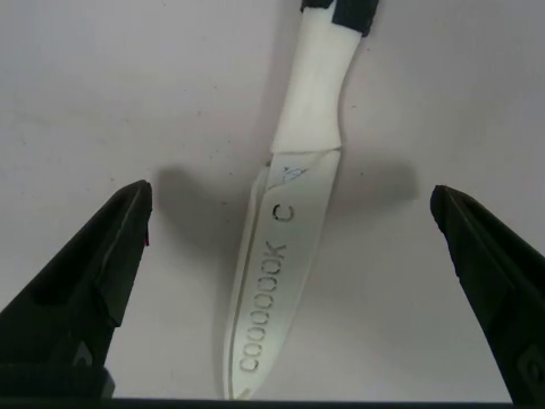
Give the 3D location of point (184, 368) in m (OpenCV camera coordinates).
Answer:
(-0.036, 0.067, 0.151)

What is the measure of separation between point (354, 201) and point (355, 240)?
1.5 centimetres

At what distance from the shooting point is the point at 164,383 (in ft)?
0.501

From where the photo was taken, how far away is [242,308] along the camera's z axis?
142mm

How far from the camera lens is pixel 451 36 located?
12.6 centimetres

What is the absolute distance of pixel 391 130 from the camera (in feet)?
0.433

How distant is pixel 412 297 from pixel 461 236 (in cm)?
4.8

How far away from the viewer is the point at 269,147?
131mm

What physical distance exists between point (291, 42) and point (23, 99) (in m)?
0.092

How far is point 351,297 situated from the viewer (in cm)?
14.6

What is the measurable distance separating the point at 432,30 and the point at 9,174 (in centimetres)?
15.4

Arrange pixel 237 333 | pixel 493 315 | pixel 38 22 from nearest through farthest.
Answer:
pixel 493 315 < pixel 38 22 < pixel 237 333

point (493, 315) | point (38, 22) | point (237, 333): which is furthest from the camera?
point (237, 333)

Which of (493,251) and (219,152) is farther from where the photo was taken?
(219,152)

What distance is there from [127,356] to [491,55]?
176 mm

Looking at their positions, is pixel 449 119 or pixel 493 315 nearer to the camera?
pixel 493 315

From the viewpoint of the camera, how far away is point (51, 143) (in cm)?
12.6

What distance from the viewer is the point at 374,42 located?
4.95 inches

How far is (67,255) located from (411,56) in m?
0.121

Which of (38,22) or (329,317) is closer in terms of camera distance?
(38,22)

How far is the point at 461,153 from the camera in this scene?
135mm

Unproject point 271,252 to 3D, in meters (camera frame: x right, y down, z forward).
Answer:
(0.000, 0.018, 0.137)

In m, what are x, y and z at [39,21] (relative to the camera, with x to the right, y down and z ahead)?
(-0.075, -0.059, 0.118)
